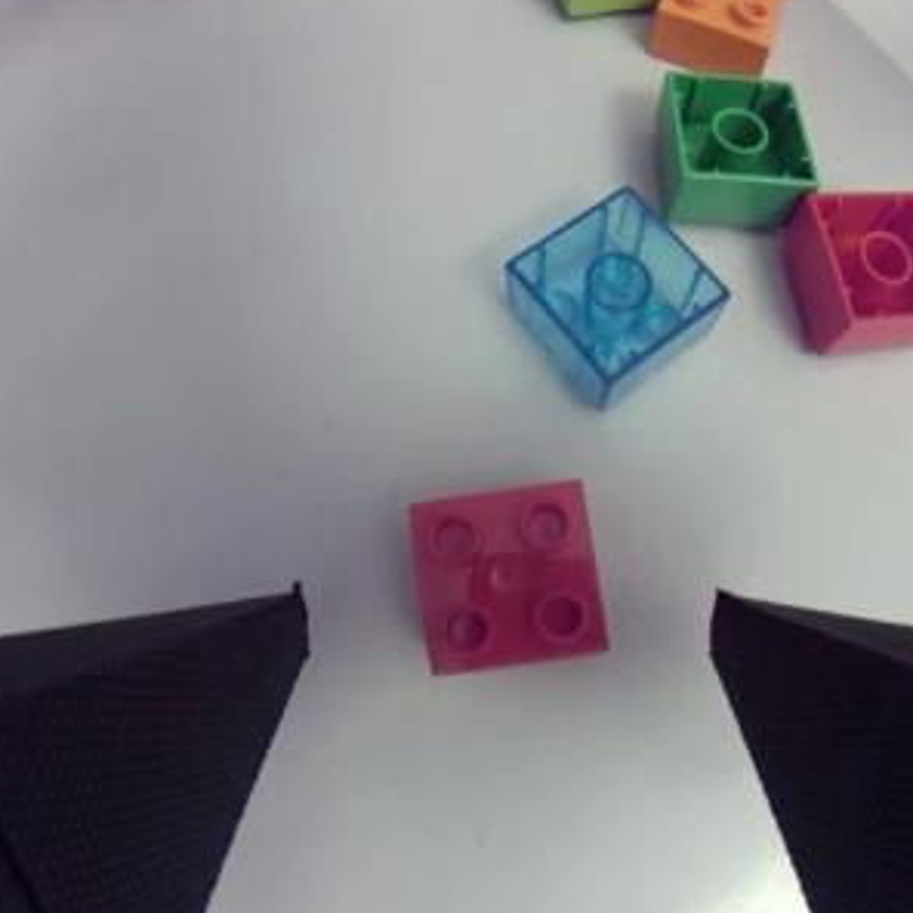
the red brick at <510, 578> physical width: 3.2 cm
